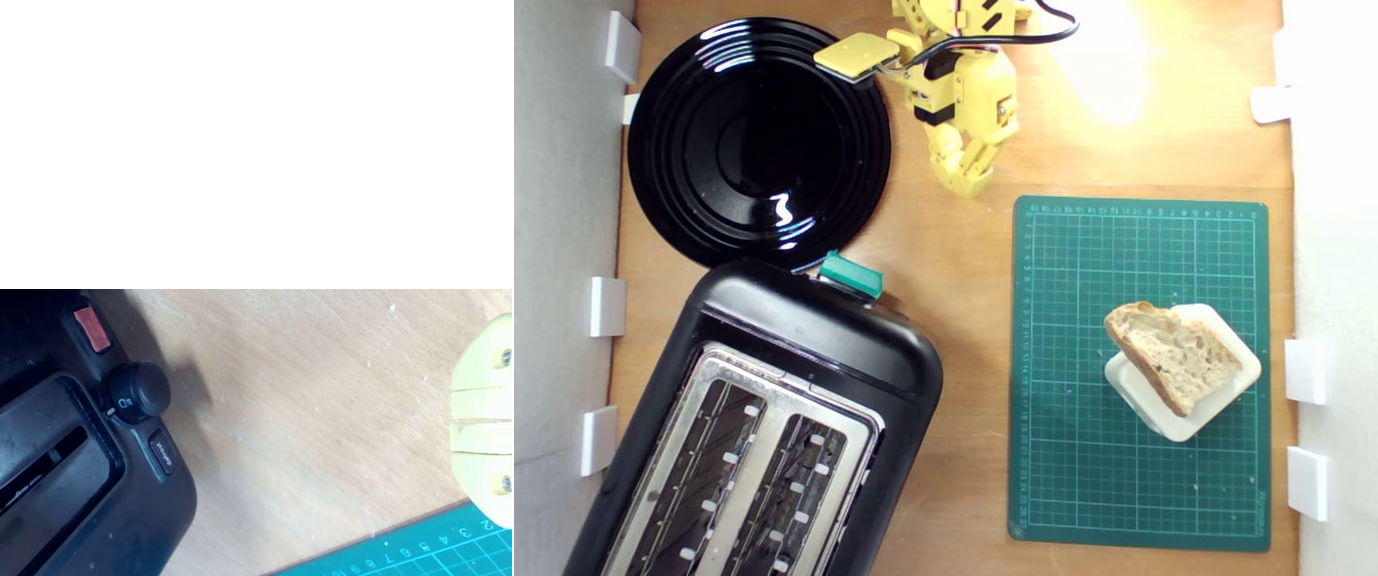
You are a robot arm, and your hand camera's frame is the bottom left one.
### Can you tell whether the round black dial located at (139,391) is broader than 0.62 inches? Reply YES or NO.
YES.

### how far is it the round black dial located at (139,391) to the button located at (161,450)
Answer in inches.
About 2.0 inches.

